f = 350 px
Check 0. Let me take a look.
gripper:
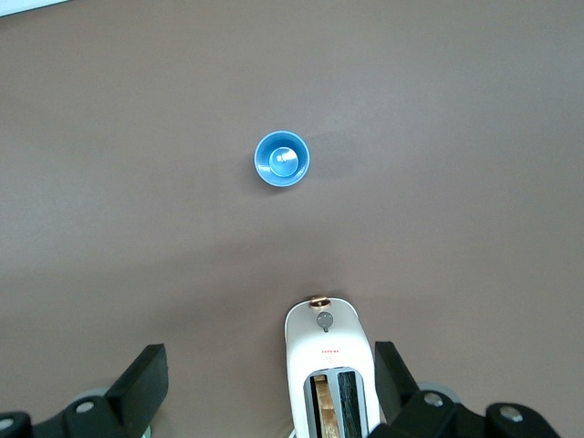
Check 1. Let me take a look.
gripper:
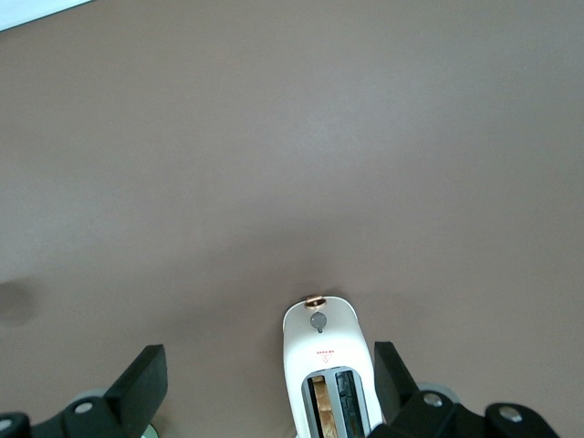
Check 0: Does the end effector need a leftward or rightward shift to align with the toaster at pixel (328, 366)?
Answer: right
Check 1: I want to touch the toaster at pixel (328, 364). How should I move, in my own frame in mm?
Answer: right: 63, down: 183, forward: 317
